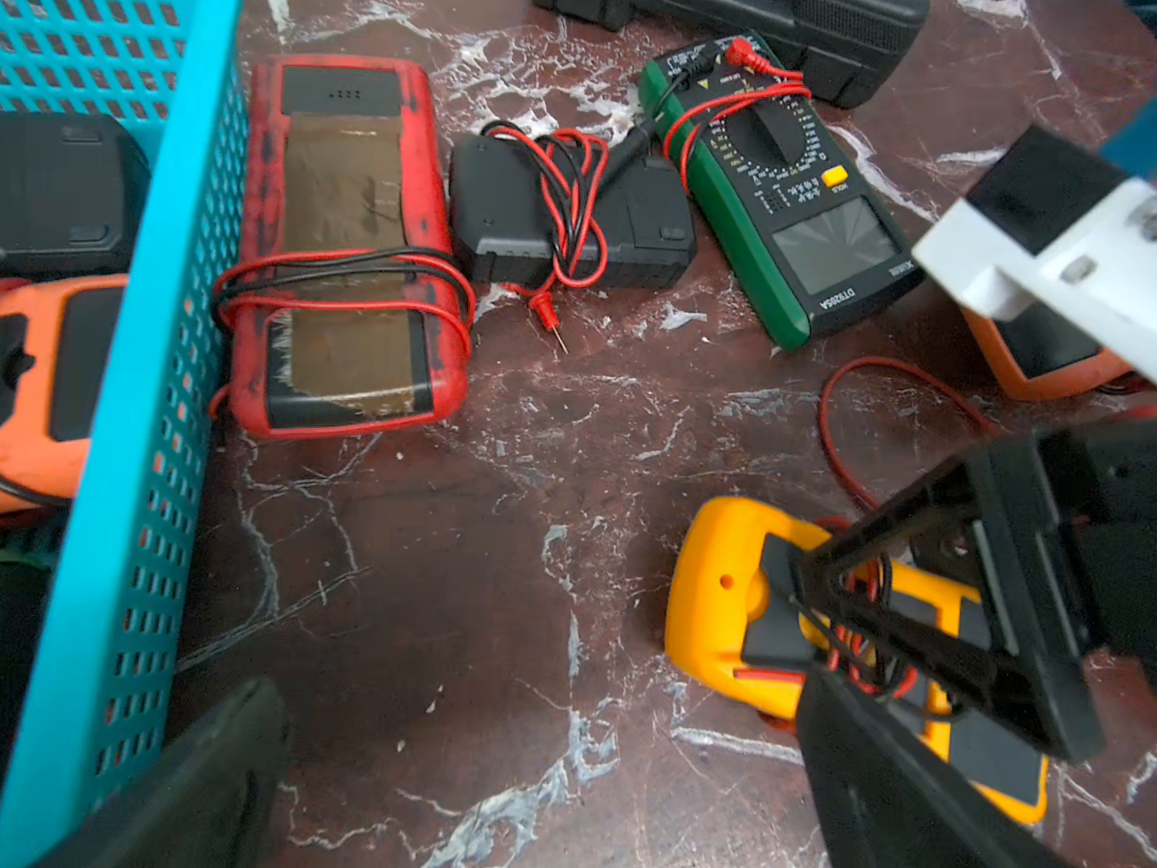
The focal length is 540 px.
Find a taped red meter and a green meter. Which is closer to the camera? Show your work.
Taped red meter: pixel (349, 245), depth ≈ 22.7 cm
Green meter: pixel (774, 185), depth ≈ 27.6 cm
Compare the depths: 22.7 < 27.6
Closer: taped red meter
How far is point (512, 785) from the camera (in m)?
0.197
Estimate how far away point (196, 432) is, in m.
0.199
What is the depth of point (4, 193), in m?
0.214
